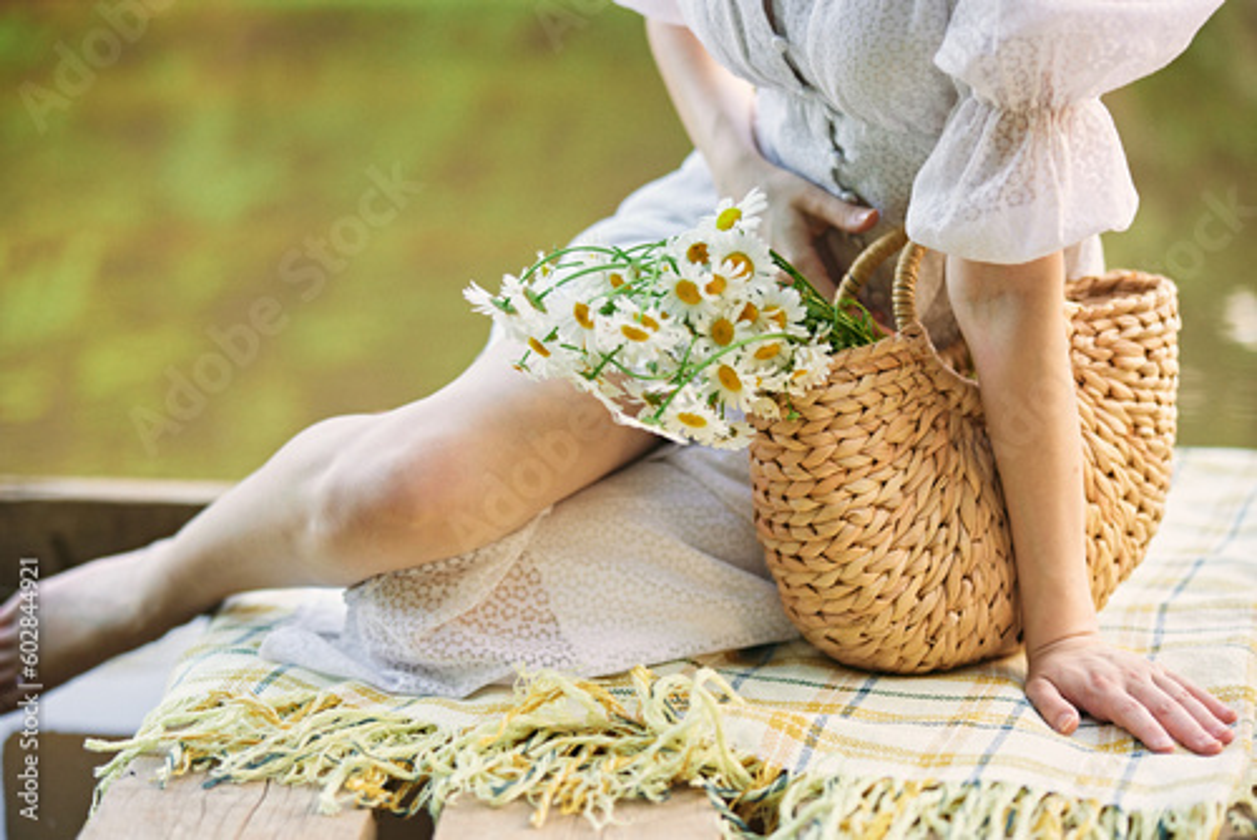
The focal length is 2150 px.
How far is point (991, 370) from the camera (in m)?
1.658
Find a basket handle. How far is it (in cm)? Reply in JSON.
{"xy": [901, 275], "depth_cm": 169.9}
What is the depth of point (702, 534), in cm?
184.8
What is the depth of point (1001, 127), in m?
1.553
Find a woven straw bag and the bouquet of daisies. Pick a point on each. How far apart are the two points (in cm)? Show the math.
Woven straw bag: pixel (933, 479), depth ≈ 168.3 cm
Bouquet of daisies: pixel (677, 328), depth ≈ 154.2 cm
Difference across the image ≈ 23.3 cm
Depth difference = 168.3 - 154.2 = 14.1 cm
Total distance = sqrt(difference across the image^2 + depth difference^2) = sqrt(23.3^2 + 14.1^2) = 27.2 cm
